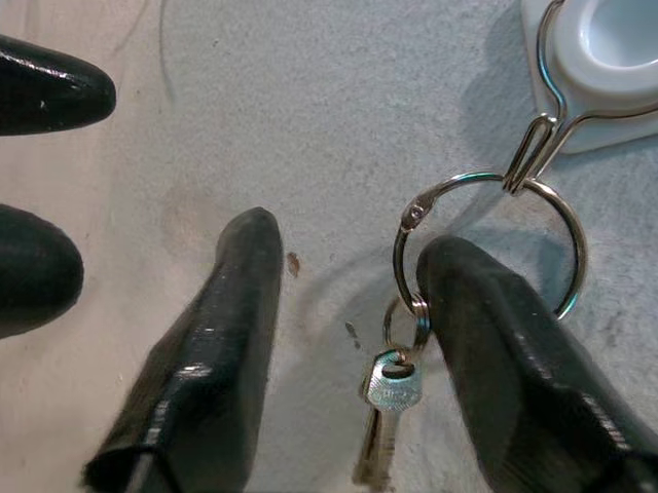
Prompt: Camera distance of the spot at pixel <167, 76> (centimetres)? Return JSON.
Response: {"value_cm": 21.5}

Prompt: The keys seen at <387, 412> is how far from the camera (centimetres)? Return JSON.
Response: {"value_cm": 11.2}

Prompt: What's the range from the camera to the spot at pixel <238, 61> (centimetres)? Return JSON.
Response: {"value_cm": 16.9}

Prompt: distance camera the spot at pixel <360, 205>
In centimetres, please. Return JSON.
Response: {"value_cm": 12.8}

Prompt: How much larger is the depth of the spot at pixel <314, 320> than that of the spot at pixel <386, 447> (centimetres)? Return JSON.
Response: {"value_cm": 2.5}

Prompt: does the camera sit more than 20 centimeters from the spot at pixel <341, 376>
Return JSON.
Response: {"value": false}

